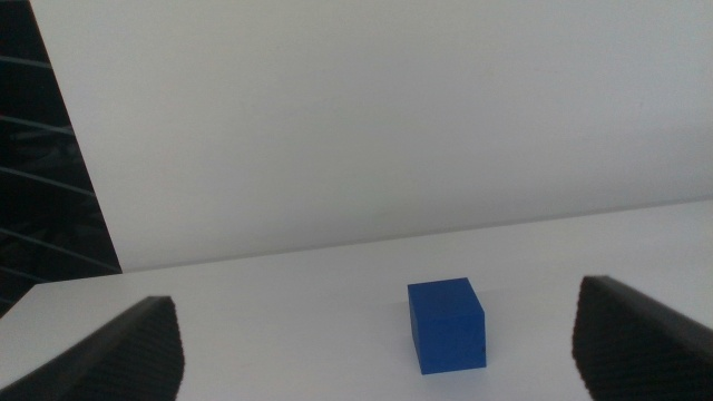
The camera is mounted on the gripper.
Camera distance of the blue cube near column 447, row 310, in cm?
It's roughly 37.5 cm from the lens.
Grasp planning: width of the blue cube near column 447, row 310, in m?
It measures about 0.053 m.
